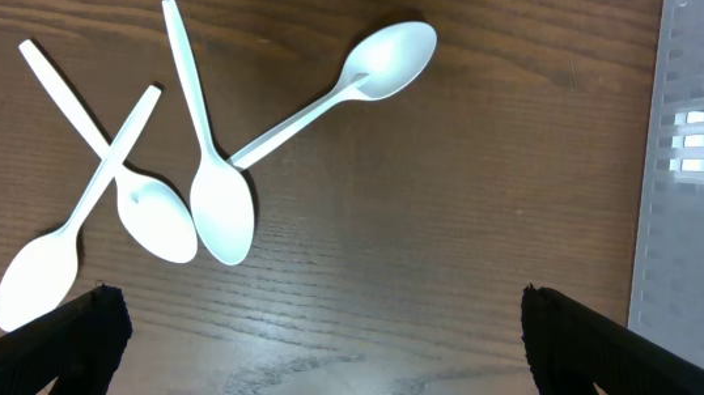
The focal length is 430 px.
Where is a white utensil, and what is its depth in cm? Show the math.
Position in the image: (38, 277)
Opposite edges: (4, 330), (158, 99)
Size in pixels = sqrt((158 - 4)^2 + (330 - 99)^2) = 278 px
True size: about 16.9 cm
Depth = focal length * true size / size in pixels = 430 * 16.9 / 278 = 26.1 cm
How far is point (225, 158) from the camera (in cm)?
26.5
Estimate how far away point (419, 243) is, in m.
0.268
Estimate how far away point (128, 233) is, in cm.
26.5
